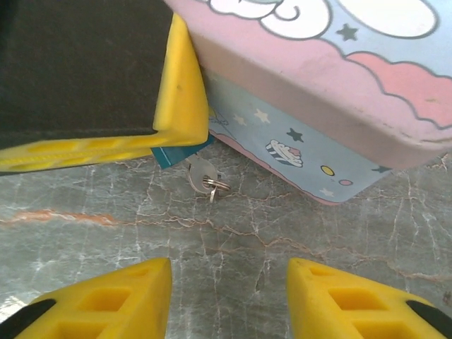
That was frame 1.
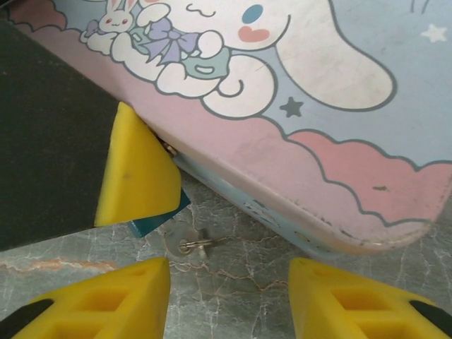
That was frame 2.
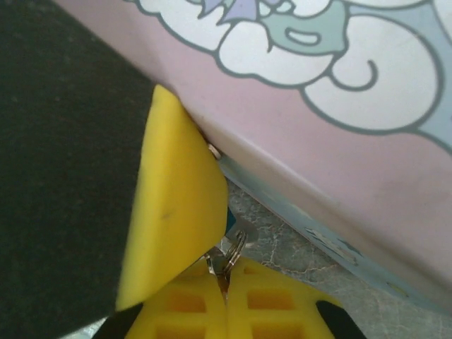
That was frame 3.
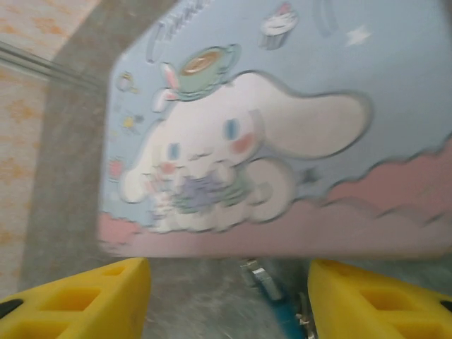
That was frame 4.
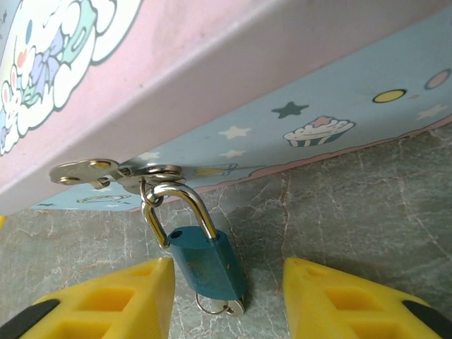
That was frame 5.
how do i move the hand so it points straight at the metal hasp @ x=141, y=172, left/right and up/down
I'd say 2.5 cm left and 3.7 cm up.
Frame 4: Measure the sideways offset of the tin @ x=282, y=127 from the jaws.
Something like 1.7 cm right.
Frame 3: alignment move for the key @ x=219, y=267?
Approximately 0.3 cm left and 1.0 cm up.
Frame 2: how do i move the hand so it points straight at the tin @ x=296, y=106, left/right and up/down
It needs 1.7 cm right and 5.5 cm up.
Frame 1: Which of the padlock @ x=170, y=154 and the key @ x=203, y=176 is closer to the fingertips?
Pretty sure it's the padlock.
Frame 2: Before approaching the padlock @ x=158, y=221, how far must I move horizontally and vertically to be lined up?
2.7 cm left and 0.8 cm up, then it's aligned.
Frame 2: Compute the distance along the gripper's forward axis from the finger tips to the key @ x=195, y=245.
5.0 cm ahead.
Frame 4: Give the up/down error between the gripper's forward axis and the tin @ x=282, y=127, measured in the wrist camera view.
Move 4.5 cm up.
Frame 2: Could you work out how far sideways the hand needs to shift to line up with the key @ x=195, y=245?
Probably 1.9 cm left.
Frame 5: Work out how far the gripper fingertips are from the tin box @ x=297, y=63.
7.4 cm away.
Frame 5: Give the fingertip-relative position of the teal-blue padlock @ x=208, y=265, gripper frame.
0.7 cm left, 0.1 cm up and 0.1 cm forward, relative to the hand.
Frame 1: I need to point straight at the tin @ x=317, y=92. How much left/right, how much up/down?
Move 2.2 cm right and 5.9 cm up to align with the tin @ x=317, y=92.
